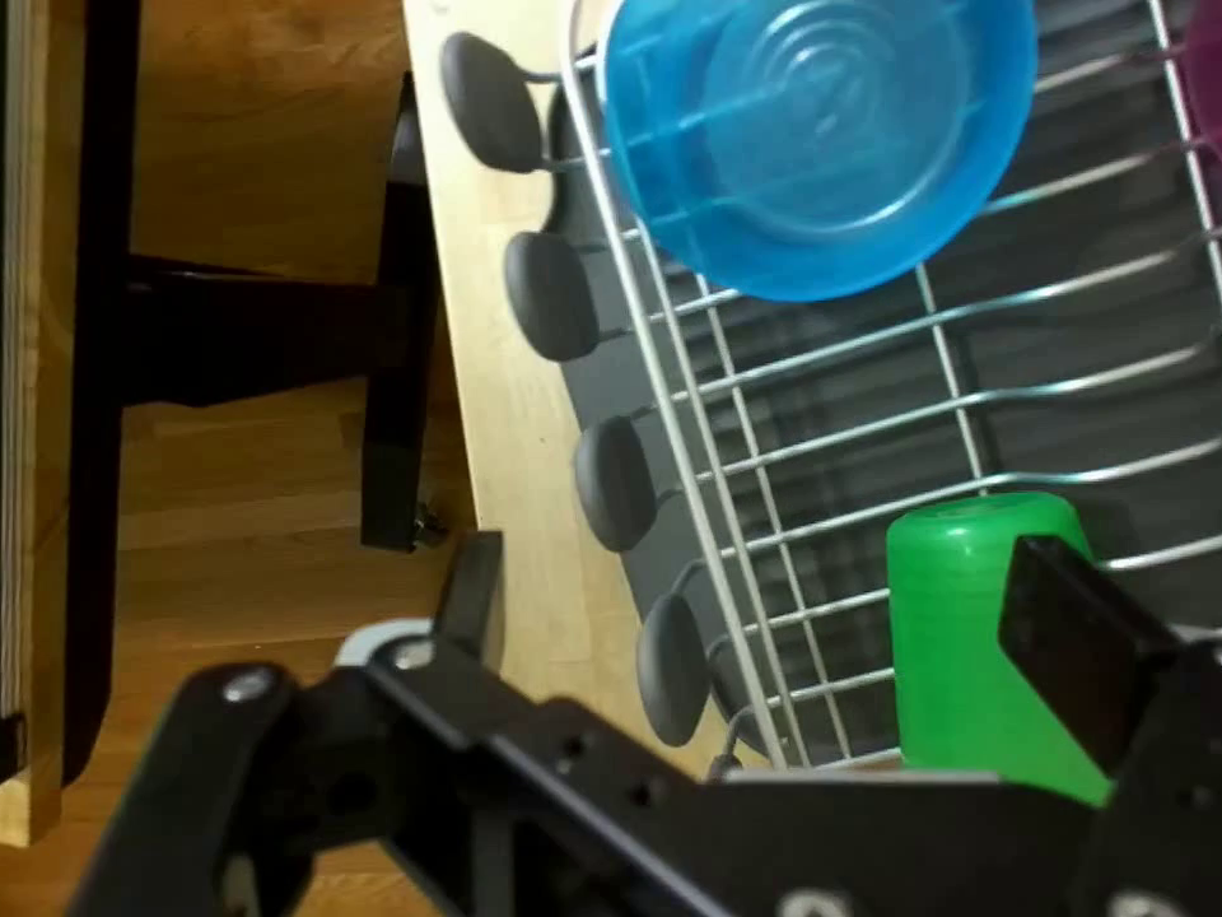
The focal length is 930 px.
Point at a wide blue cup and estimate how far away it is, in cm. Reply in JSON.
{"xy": [815, 119], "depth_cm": 31.6}
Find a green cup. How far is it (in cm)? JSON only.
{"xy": [979, 724], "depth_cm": 28.4}
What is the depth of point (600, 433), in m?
0.274
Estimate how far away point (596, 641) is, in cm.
42.1
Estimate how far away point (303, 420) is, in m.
1.410
